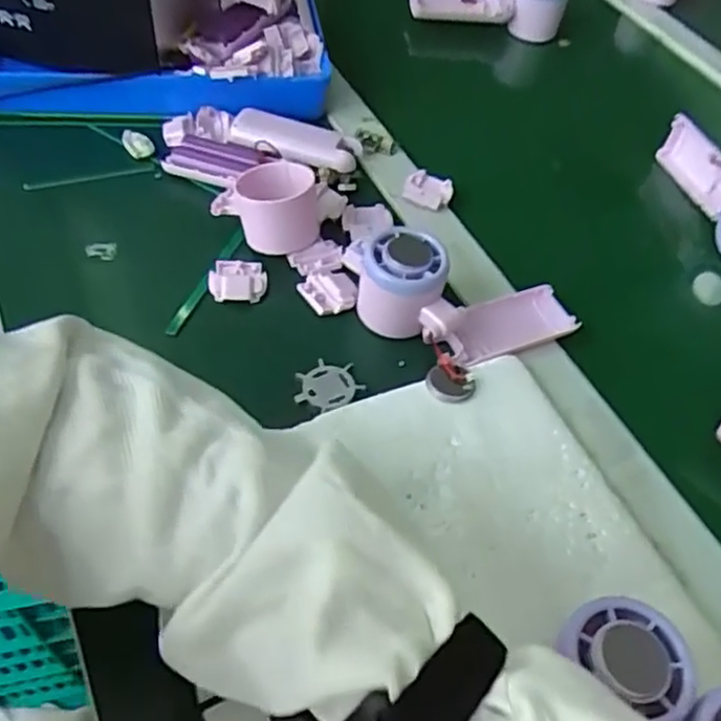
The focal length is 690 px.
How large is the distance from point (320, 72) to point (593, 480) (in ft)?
1.35

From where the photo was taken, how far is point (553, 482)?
398 millimetres

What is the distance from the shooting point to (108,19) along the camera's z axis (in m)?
0.54

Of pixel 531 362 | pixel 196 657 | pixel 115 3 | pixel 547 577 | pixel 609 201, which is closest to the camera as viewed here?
pixel 196 657

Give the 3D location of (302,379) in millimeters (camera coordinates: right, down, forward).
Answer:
(-37, 12, 434)

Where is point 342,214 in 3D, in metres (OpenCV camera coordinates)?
(-0.014, -0.112, 0.530)

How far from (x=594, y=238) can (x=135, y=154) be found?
786mm

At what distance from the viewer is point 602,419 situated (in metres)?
0.45

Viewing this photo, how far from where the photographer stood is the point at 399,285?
43.2 centimetres

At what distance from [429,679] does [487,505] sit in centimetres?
17.1

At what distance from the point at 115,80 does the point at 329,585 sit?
0.46 metres

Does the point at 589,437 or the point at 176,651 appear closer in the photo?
the point at 176,651

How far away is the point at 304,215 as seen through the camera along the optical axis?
18.80 inches

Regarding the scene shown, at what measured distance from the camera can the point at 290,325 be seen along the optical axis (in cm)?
46.5

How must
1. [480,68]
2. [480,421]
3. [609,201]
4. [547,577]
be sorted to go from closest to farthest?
[547,577] < [480,421] < [480,68] < [609,201]

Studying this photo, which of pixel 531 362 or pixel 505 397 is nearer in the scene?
pixel 505 397

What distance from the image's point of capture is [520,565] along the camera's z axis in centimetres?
36.3

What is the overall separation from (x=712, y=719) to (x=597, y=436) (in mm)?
193

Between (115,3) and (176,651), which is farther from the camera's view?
(115,3)

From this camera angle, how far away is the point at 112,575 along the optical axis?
24.6cm

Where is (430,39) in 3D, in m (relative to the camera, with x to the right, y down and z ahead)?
(0.076, -0.351, 0.758)

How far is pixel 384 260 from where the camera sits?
1.436 feet

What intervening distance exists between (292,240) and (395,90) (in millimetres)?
459
